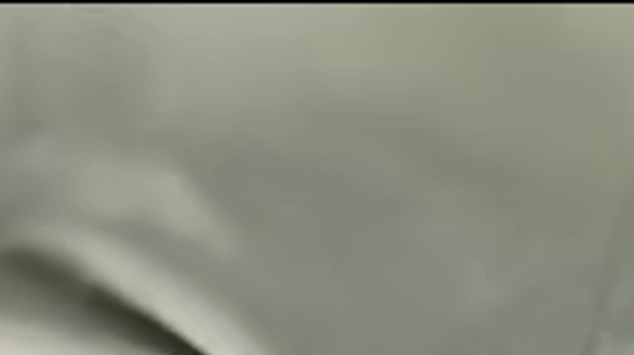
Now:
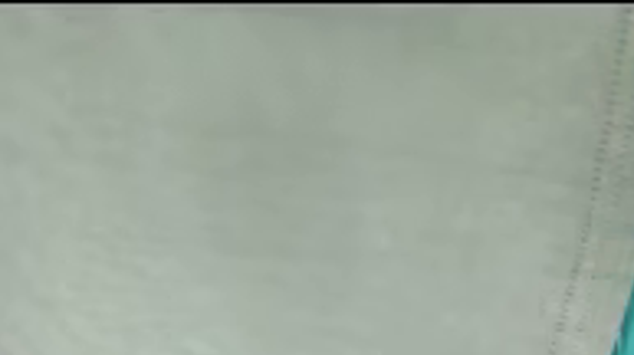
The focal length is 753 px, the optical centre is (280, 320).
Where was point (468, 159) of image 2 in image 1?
[623, 150]
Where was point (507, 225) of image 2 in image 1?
out of view
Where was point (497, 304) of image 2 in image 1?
out of view
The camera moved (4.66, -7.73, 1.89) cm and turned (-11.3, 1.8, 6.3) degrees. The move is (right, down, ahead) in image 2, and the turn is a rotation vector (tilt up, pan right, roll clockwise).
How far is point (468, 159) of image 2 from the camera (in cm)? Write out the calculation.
Same point in image 1: (623, 150)
Lens distortion: small
Corrected for the turn = (623, 150) rotated by (11.3, -1.8, -6.3) degrees = (588, -50)
Shift in y = -50 - 159 = -209 px
Pixels from centre = -50 - 320 = -370 px
Depth = (focal length * move down - pixels from centre * move ahead) / shift = (753 * (-7.73) - (-370) * 1.89) / (-209) = (-5820.69 - (-699.3)) / (-209) = -5121.39 / (-209) = 24.5 cm
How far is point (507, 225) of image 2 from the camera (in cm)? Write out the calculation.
Same point in image 1: out of view, so can't triangulate
Depth by eye ~ 25.3 cm
